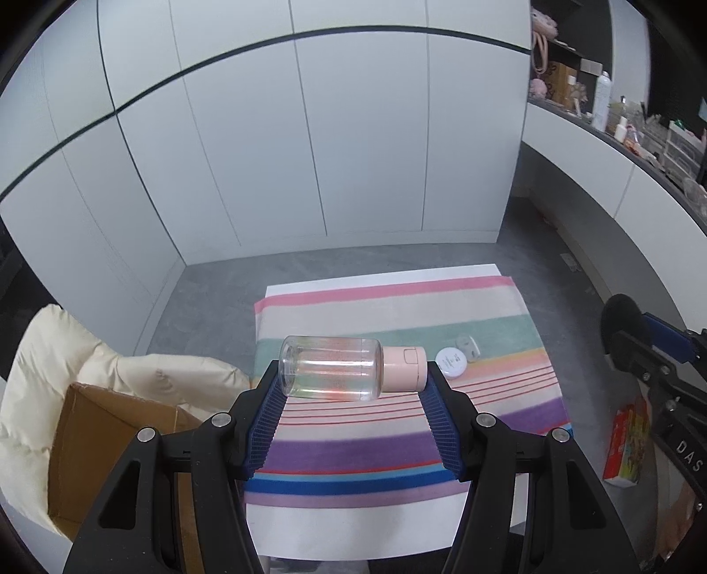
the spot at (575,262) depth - 118.2 centimetres
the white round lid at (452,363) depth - 42.6 centimetres
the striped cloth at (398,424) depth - 38.5 centimetres
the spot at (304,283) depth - 59.2 centimetres
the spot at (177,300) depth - 124.6 centimetres
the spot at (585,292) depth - 103.9 centimetres
